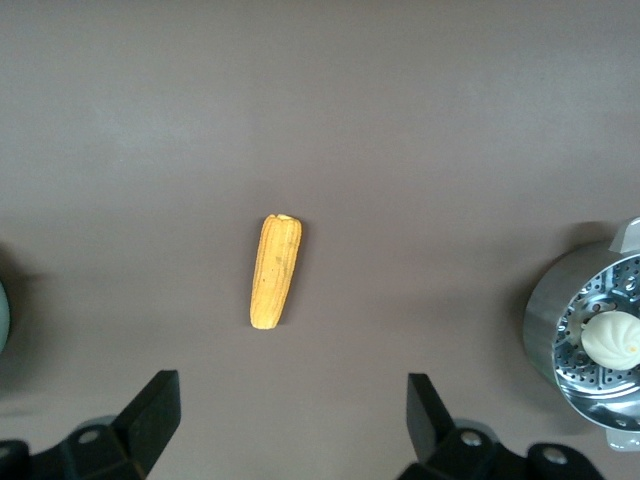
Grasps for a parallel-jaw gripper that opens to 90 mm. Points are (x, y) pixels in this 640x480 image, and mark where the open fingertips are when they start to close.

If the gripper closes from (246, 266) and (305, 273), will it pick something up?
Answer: Yes

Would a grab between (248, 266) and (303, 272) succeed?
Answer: Yes

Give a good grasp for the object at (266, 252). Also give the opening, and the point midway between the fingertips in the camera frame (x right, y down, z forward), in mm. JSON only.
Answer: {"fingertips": [[249, 264], [300, 275]], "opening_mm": 70, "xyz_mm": [-64, 39, 527]}

